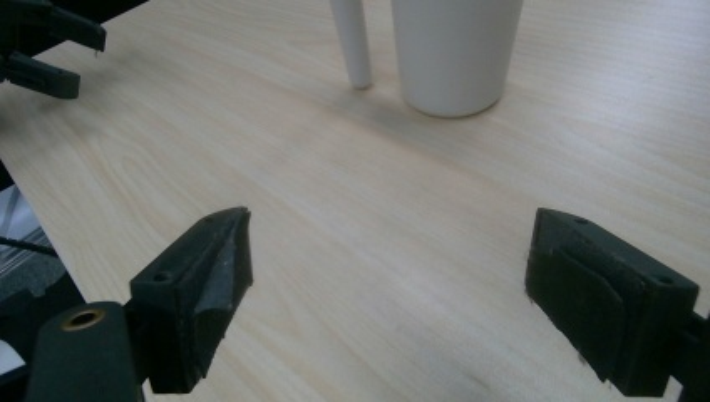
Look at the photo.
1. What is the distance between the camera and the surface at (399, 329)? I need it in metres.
0.158 m.
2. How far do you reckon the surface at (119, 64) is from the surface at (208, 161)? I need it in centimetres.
21.5 cm.
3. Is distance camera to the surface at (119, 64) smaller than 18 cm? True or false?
False.
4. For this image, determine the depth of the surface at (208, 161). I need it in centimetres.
25.0 cm.
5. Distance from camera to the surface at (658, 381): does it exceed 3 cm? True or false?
True.
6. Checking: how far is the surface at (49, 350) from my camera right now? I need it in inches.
2.1 in.
